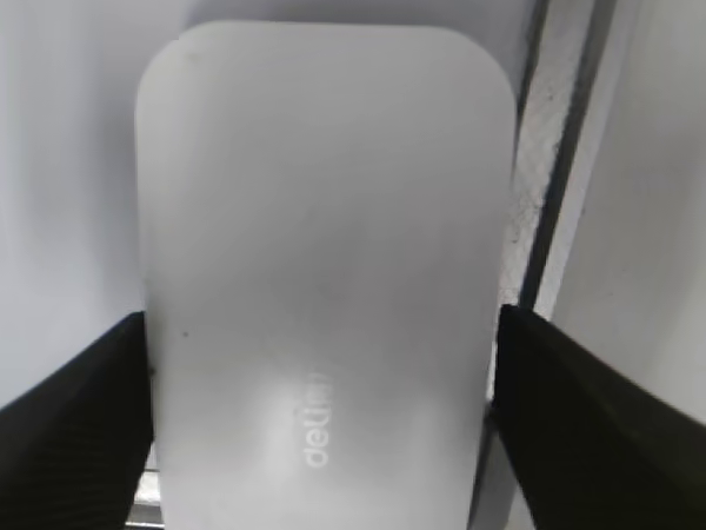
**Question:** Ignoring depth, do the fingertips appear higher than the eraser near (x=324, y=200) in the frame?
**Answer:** No.

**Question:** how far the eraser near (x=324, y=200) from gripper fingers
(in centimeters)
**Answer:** I estimate 4 cm.

